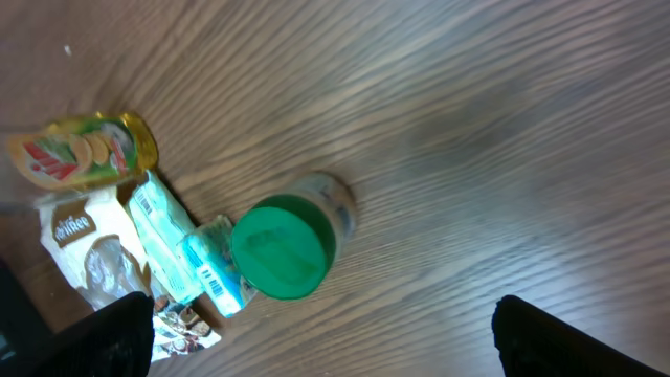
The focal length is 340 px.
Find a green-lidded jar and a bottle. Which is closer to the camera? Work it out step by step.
Green-lidded jar: at (294, 230), depth ≈ 20.4 cm
Bottle: at (94, 151), depth ≈ 26.3 cm
Compare the depths: 20.4 < 26.3
Closer: green-lidded jar
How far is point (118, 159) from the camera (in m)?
0.282
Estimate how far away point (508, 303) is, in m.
0.089
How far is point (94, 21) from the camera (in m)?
0.298
